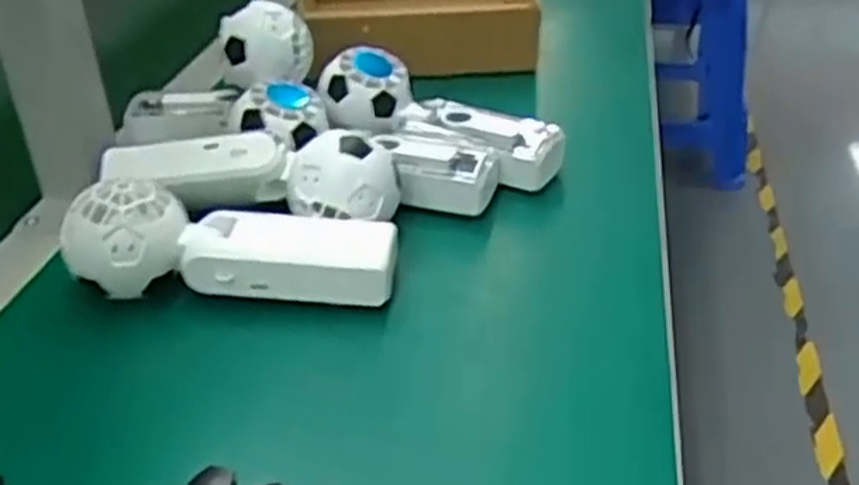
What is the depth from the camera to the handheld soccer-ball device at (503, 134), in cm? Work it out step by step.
Opposite edges: (320, 73), (562, 160)
Real span parallel to the image plane: about 16.8 cm
Span in pixels = sqrt((562 - 320)^2 + (160 - 73)^2) = 257 px
Focal length: about 870 px
Depth = focal length * real span / span in pixels = 870 * 16.8 / 257 = 56.9 cm
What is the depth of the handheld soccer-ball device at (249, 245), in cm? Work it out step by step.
Opposite edges: (60, 237), (398, 248)
Real span parallel to the image plane: about 17.6 cm
Span in pixels = sqrt((398 - 60)^2 + (248 - 237)^2) = 338 px
Depth = focal length * real span / span in pixels = 870 * 17.6 / 338 = 45.3 cm
